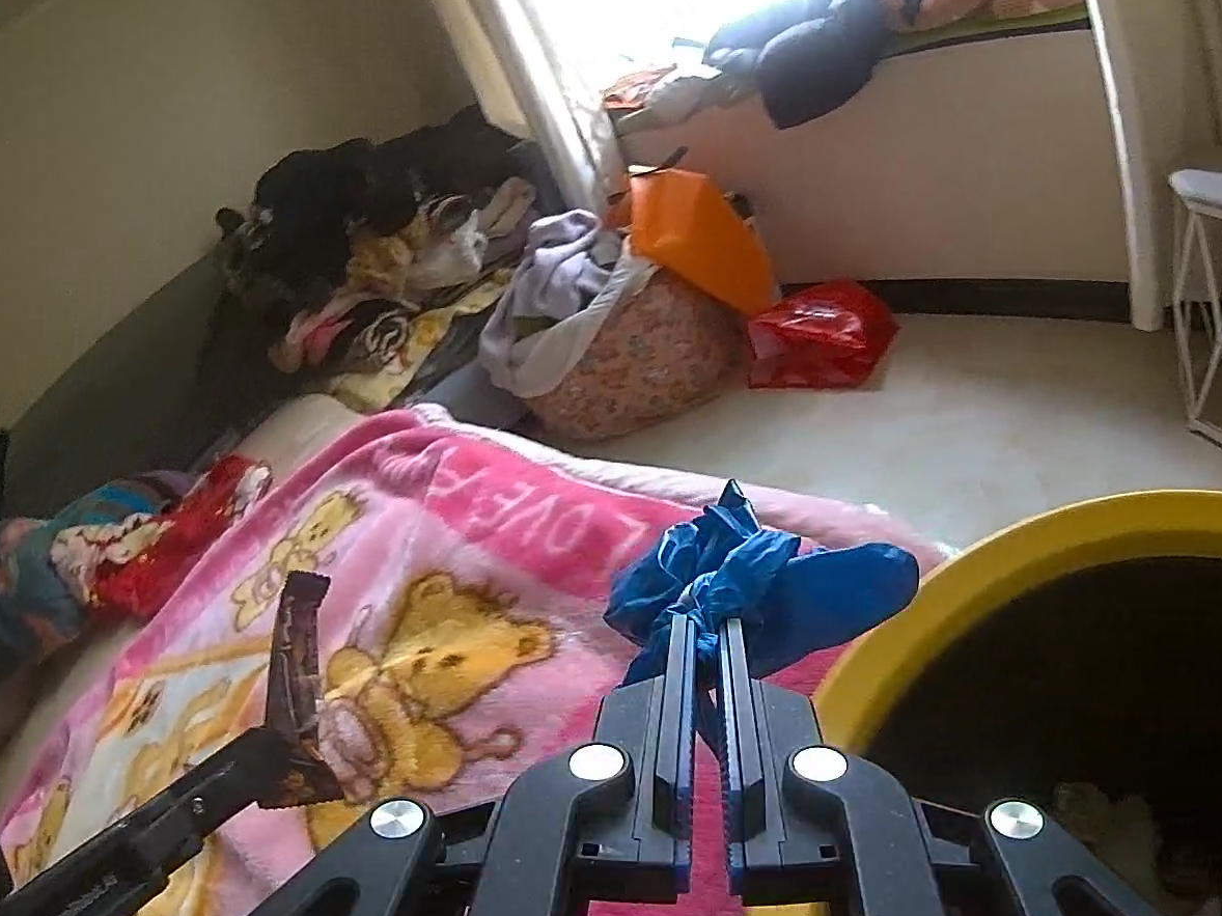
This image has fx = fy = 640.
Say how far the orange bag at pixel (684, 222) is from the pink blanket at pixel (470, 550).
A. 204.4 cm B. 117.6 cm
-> B
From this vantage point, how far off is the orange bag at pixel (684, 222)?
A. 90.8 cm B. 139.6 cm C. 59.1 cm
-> B
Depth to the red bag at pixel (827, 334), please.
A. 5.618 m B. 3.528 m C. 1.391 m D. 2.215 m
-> C
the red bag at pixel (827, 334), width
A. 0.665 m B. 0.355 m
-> B
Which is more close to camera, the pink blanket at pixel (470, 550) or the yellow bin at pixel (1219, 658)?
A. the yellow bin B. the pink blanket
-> A
